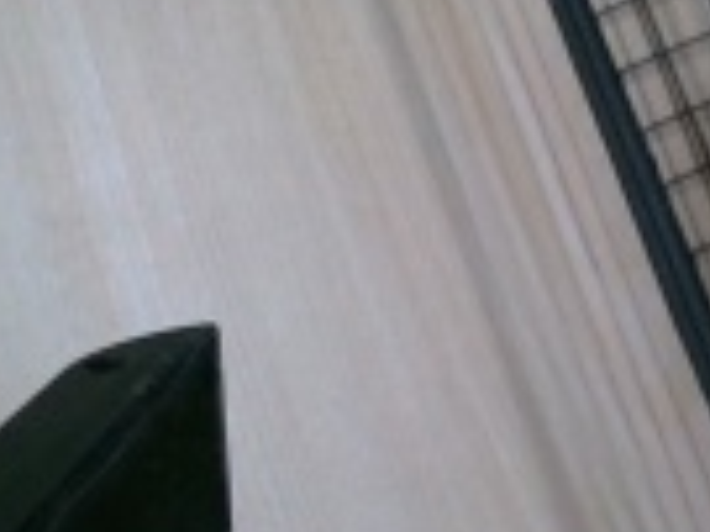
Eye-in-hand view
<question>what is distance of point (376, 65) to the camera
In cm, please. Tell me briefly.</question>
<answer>Estimated at 23.9 cm.</answer>
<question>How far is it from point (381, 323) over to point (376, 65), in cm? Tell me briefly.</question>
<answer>~5.3 cm</answer>
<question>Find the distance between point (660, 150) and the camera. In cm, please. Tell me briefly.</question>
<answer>Around 22.1 cm.</answer>
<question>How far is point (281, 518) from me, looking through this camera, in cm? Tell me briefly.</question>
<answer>Depth: 22.8 cm.</answer>
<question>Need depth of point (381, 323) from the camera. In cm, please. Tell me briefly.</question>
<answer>23.0 cm or so.</answer>
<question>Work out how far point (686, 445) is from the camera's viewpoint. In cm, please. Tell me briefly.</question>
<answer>Roughly 21.0 cm.</answer>
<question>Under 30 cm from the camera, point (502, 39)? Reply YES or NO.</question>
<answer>YES</answer>
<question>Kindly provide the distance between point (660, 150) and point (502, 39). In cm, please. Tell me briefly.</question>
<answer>About 4.0 cm, straight-line.</answer>
